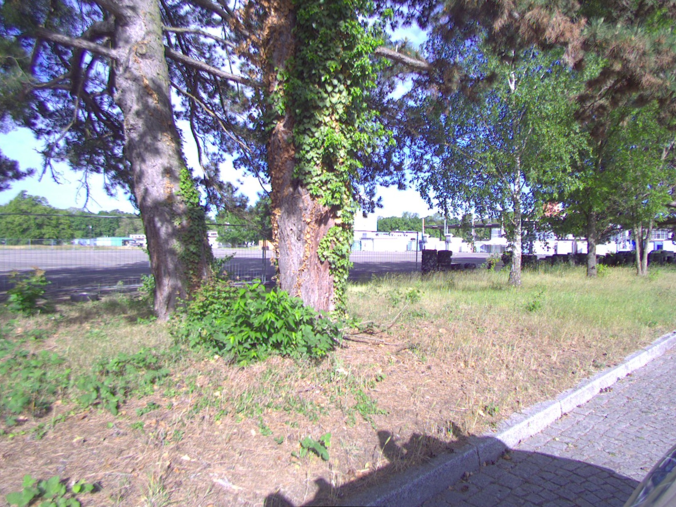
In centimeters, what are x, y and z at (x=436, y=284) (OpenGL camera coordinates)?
(281, -84, -1193)

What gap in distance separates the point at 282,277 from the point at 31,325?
151 inches

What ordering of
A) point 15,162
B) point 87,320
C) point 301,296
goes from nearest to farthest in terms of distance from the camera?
1. point 301,296
2. point 87,320
3. point 15,162

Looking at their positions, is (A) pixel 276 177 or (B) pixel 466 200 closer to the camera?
(A) pixel 276 177

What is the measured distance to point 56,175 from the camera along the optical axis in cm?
979

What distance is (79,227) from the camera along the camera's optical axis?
10619 millimetres

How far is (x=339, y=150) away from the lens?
181 inches

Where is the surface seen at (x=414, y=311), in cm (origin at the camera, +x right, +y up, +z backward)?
(121, -88, -665)

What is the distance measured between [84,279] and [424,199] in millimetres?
12472

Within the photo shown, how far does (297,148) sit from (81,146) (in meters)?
9.29

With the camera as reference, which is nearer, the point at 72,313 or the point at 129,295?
the point at 72,313

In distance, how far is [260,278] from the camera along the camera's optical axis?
4248mm

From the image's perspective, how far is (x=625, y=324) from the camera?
274 inches

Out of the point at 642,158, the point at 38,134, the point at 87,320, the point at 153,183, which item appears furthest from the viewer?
the point at 642,158

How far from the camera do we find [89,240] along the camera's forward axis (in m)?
10.8

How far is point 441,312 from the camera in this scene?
7.31 m

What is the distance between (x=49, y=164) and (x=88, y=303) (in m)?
3.16

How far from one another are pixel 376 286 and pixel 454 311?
366 cm

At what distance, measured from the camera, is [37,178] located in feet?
30.7

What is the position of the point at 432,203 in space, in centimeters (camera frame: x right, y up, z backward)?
(304, 156, -1346)

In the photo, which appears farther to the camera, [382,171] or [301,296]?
[382,171]

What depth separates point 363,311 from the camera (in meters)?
6.39

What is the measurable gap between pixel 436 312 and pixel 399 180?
586 cm
